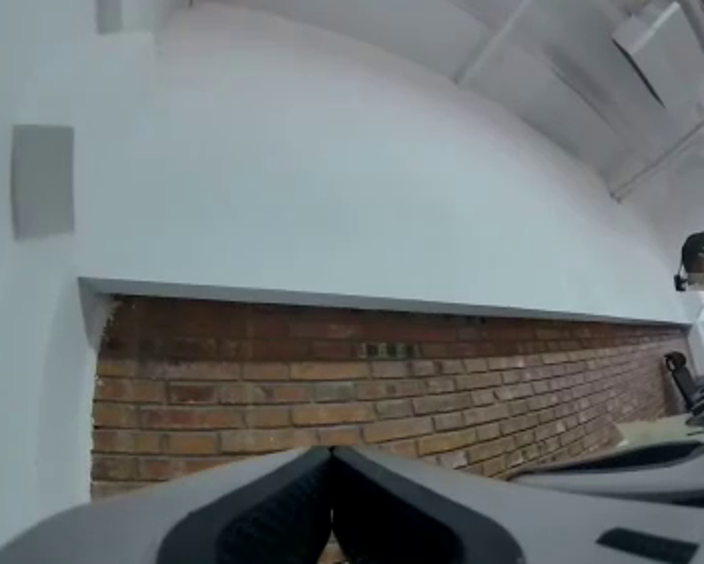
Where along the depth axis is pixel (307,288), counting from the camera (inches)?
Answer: Maybe 27.9 in.
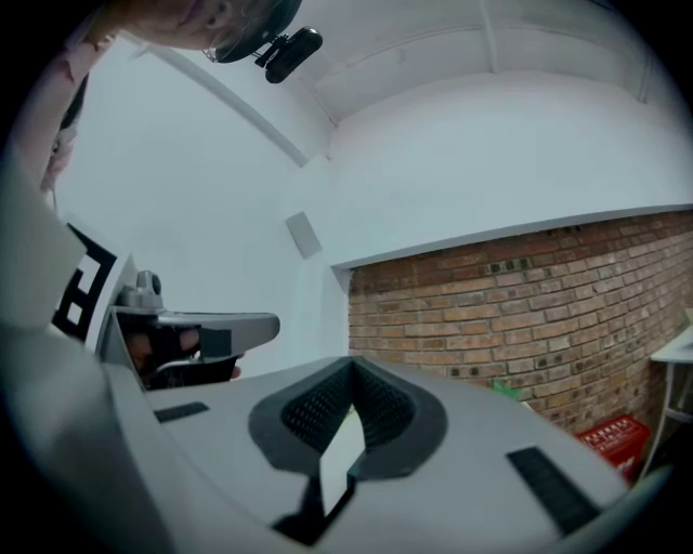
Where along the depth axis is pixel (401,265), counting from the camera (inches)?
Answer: Maybe 31.4 in.
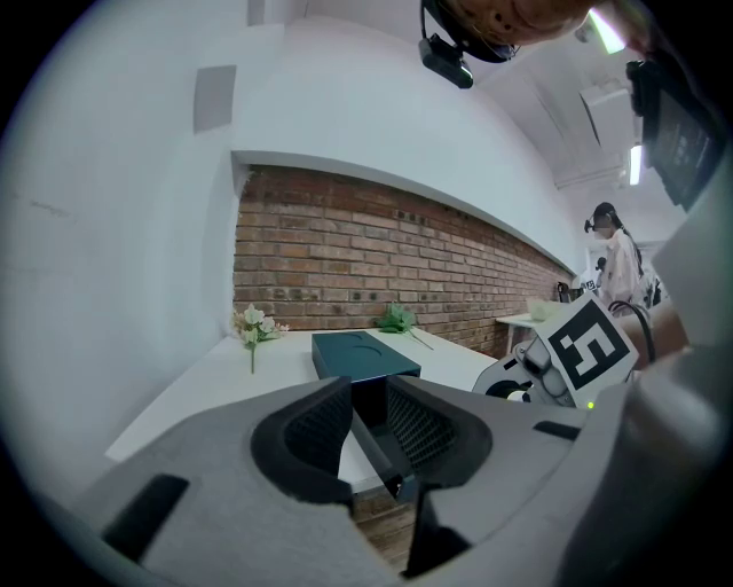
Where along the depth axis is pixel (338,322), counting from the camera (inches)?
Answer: Maybe 28.7 in.
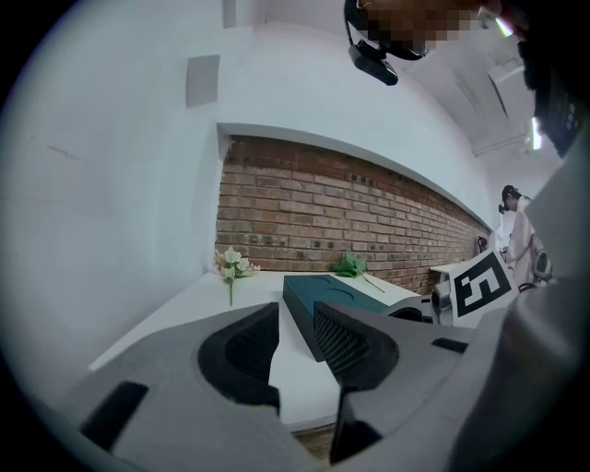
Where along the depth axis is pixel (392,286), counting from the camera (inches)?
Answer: Maybe 19.9 in.
